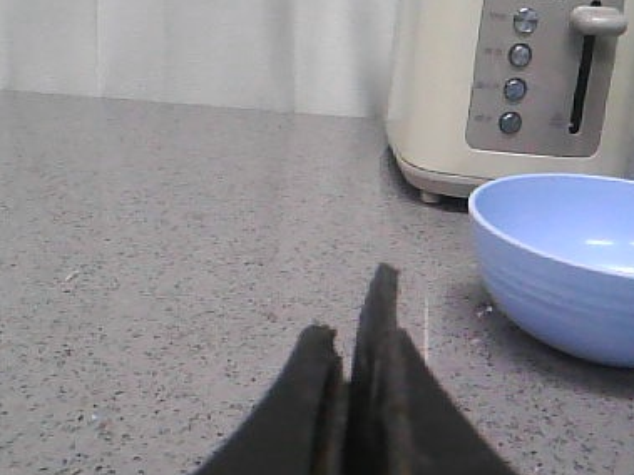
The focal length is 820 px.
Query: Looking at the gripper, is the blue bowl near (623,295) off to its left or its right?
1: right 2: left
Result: 1
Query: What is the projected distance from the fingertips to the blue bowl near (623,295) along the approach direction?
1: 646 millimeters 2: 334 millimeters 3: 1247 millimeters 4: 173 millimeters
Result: 4
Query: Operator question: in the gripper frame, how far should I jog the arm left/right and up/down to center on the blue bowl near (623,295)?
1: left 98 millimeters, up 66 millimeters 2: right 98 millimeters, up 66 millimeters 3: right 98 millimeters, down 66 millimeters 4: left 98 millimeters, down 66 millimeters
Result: 3
